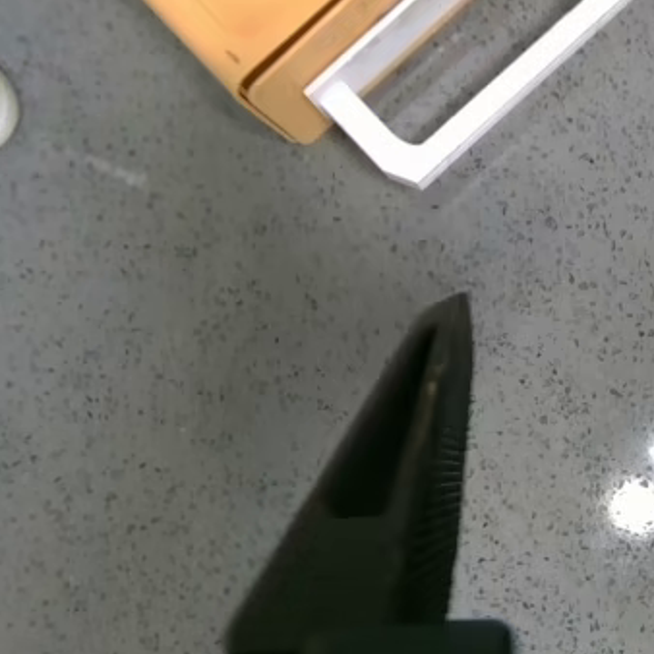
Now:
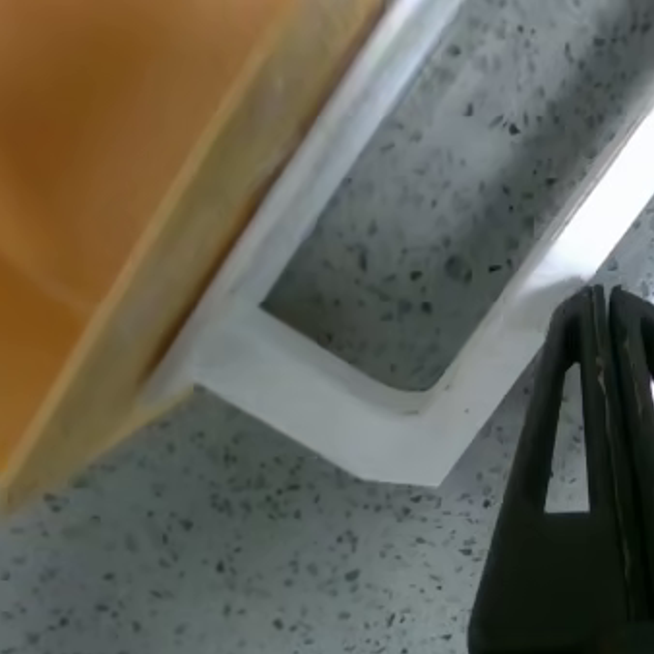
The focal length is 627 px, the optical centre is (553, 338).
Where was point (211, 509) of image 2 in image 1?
[393, 326]
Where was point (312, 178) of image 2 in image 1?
[492, 164]
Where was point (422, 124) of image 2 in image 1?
[548, 151]
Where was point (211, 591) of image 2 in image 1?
[379, 373]
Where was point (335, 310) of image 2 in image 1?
[485, 232]
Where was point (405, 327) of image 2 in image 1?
[518, 248]
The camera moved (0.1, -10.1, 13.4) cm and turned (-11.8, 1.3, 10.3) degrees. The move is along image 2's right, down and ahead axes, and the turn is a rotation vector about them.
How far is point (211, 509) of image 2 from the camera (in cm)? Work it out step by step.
In image 1: (393, 326)
Lens distortion: small
Corrected for the turn = (393, 326) rotated by (11.8, -1.3, -10.3) degrees = (363, 226)
Parallax in y = 226 - 509 = -283 px
Pixels from centre = 226 - 338 = -112 px
Depth = (focal length * move down - pixels from centre * move ahead) / parallax = (627 * (-10.1) - (-112) * 13.4) / (-283) = (-6332.7 - (-1500.8)) / (-283) = -4831.9 / (-283) = 17.1 cm
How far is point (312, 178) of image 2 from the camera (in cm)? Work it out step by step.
In image 1: (492, 164)
Lens distortion: small
Corrected for the turn = (492, 164) rotated by (11.8, -1.3, -10.3) degrees = (427, 31)
Parallax in y = 31 - 178 = -147 px
Pixels from centre = 31 - 338 = -307 px
Depth = (focal length * move down - pixels from centre * move ahead) / parallax = (627 * (-10.1) - (-307) * 13.4) / (-147) = (-6332.7 - (-4113.8)) / (-147) = -2218.9 / (-147) = 15.1 cm
